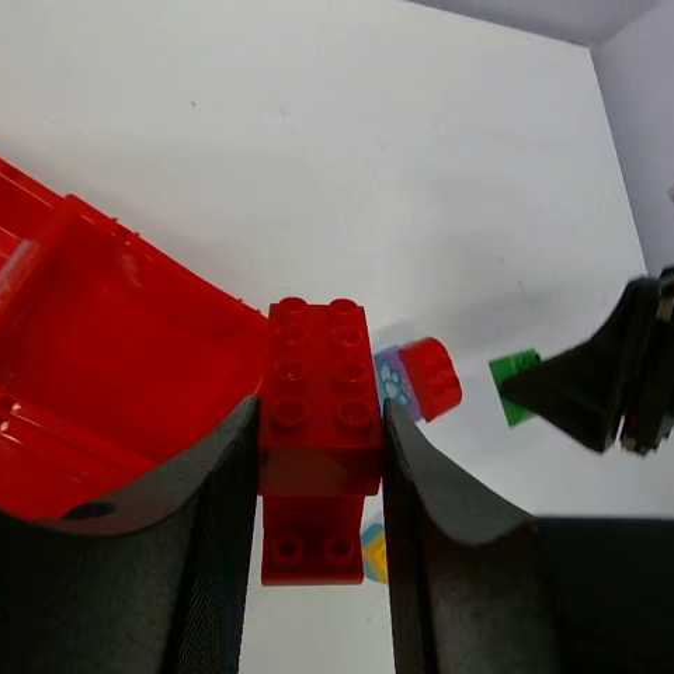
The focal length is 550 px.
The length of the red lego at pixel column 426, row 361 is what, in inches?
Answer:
Roughly 2.3 inches.
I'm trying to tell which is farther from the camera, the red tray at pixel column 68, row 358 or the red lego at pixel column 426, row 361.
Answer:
That would be the red lego.
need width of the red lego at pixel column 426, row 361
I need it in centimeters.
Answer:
3.4 centimeters
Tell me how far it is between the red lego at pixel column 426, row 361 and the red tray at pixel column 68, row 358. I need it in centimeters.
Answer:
Looks like 25.4 centimeters.
